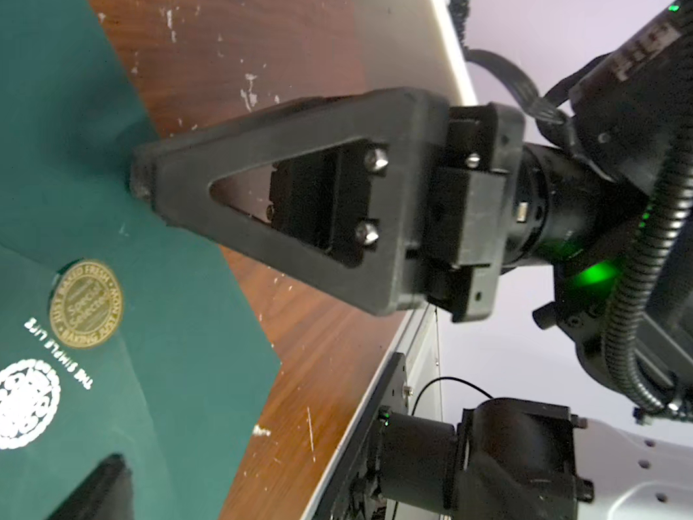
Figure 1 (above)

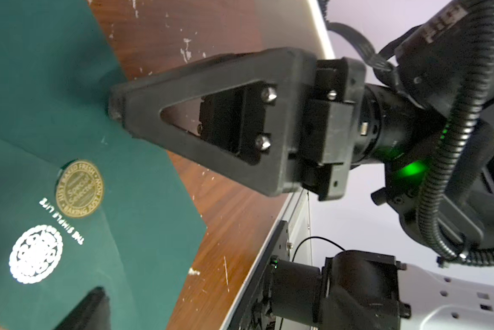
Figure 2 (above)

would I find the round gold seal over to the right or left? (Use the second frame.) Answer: left
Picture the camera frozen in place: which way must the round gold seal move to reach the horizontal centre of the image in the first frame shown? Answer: right
